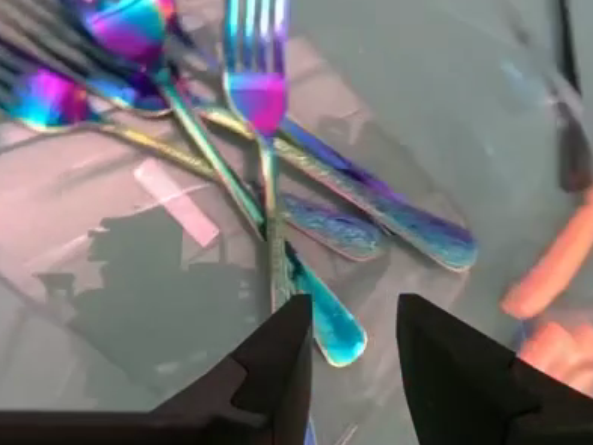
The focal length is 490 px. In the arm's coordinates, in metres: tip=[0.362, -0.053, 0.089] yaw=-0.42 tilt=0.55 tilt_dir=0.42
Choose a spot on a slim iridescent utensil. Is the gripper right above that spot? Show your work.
Slim iridescent utensil: at (124, 6)
Where the gripper would land: (243, 287)
Gap right in the image ≈ -0.049 m
Gap up in the image ≈ 0.099 m
Image right, in the arm's axes = (cos(yaw), sin(yaw)) = (cos(-0.42), sin(-0.42)) = (0.913, -0.408)
Image up, in the arm's axes = (-sin(yaw), cos(yaw)) = (0.408, 0.913)
Move = gap right × image right + gap up × image up = -0.049 × (0.913, -0.408) + 0.099 × (0.408, 0.913) = (-0.004, 0.110) m
New position = tip + move = (0.362, -0.053) + (-0.004, 0.110) = (0.358, 0.057) m
Length of the move = √((-0.004)² + 0.110²) = 0.110 m
Lined up (within 0.02 m)? 0.110 ≥ 0.02, so no
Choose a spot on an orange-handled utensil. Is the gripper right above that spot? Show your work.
Orange-handled utensil: at (542, 284)
Where the gripper would land: (243, 287)
Gap right in the image ≈ 0.145 m
Gap up in the image ≈ -0.002 m
Image right, in the arm's axes = (cos(yaw), sin(yaw)) = (cos(-0.42), sin(-0.42)) = (0.913, -0.408)
Image up, in the arm's axes = (-sin(yaw), cos(yaw)) = (0.408, 0.913)
Move = gap right × image right + gap up × image up = 0.145 × (0.913, -0.408) + (-0.002) × (0.408, 0.913) = (0.132, -0.061) m
New position = tip + move = (0.362, -0.053) + (0.132, -0.061) = (0.494, -0.114) m
Length of the move = √(0.132² + (-0.061)²) = 0.145 m
Lined up (within 0.02 m)? 0.145 ≥ 0.02, so no
